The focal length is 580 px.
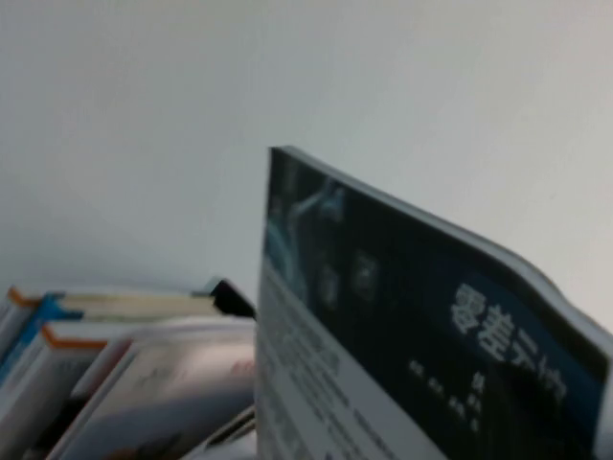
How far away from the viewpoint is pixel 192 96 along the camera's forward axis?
489 mm

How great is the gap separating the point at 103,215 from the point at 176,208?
0.204ft

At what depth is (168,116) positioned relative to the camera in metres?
0.491

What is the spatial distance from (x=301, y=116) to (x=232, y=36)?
9.0cm

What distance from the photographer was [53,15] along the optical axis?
1.461 ft

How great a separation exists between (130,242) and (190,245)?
0.053 metres

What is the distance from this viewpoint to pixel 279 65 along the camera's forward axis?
500mm

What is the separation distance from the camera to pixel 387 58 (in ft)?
1.712

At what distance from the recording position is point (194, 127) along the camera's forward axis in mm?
500

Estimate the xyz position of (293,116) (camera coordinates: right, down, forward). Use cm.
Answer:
(-0.5, -10.8, 51.9)

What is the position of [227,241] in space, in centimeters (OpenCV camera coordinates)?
(-6.8, 0.5, 54.9)

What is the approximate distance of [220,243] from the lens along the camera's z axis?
0.548 m

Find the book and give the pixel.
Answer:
[402, 327]

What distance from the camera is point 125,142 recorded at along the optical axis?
0.490 metres

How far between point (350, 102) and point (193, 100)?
140 mm
